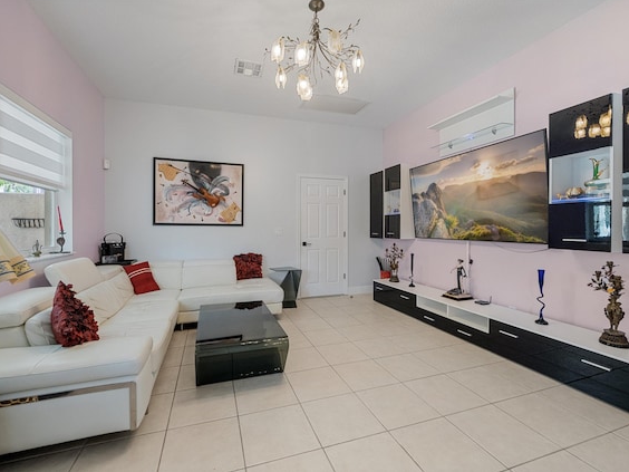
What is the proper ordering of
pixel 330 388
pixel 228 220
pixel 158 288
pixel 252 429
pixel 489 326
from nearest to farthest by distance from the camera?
1. pixel 252 429
2. pixel 330 388
3. pixel 489 326
4. pixel 158 288
5. pixel 228 220

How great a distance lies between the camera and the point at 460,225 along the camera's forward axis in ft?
12.2

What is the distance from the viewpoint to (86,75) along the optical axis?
3350mm

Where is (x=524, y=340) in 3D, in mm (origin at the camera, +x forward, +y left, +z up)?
(2657, -1864, -933)

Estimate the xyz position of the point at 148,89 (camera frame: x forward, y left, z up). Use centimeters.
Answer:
(375, 223, 196)

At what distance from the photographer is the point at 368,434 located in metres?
1.79

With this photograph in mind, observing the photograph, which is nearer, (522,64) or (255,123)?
(522,64)

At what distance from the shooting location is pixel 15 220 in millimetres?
2401

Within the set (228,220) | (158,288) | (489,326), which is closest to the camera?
(489,326)

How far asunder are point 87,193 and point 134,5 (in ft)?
7.30

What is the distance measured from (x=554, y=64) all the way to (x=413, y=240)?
2.71 meters

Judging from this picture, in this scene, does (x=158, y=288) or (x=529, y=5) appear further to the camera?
(x=158, y=288)

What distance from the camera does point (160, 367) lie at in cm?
237

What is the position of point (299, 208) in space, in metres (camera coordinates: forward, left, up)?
(5.02, 0.28, 0.49)

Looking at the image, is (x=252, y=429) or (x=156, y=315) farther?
(x=156, y=315)

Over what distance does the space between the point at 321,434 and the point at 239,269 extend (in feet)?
9.66

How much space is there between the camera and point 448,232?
12.8 ft

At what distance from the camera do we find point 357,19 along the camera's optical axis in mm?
2546

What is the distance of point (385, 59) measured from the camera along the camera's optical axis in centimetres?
318

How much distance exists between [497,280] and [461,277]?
455mm

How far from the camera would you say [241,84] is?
143 inches

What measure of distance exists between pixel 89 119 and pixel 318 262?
3.88 metres

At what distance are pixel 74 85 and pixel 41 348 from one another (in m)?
2.95
